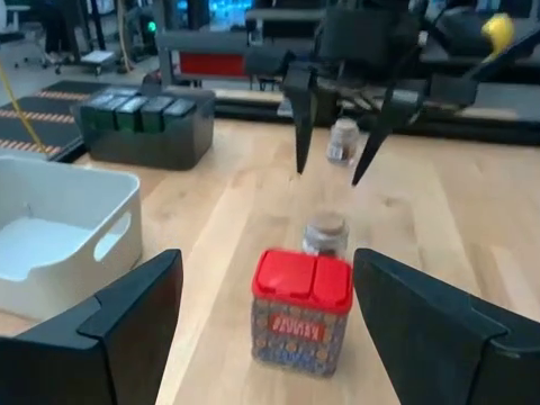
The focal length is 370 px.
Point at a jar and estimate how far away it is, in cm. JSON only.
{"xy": [326, 230], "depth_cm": 32.3}
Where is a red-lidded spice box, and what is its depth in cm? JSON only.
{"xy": [302, 281], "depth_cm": 24.1}
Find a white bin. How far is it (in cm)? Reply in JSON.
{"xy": [34, 243], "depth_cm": 40.0}
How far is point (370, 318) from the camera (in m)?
0.10
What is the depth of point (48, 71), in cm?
451.9
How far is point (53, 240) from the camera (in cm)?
40.4
